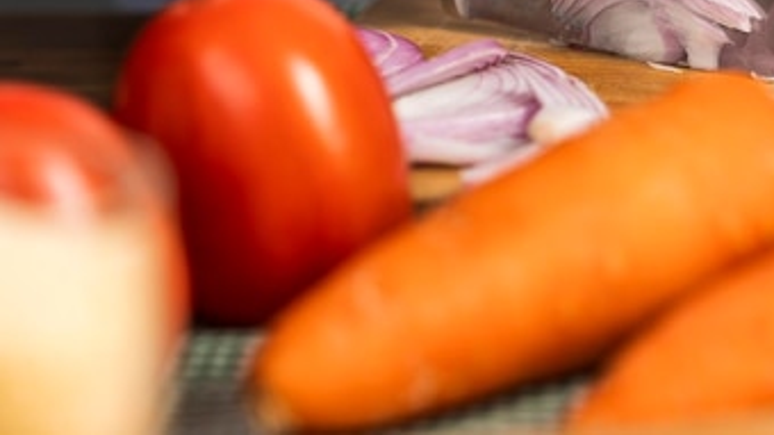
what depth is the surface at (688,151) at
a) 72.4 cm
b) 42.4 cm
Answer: a) 72.4 cm
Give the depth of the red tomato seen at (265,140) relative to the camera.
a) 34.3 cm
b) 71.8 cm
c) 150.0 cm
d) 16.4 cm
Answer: b) 71.8 cm
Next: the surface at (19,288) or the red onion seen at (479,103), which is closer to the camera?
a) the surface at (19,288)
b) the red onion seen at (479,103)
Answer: a) the surface at (19,288)
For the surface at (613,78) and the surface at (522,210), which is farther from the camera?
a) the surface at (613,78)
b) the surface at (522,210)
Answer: a) the surface at (613,78)
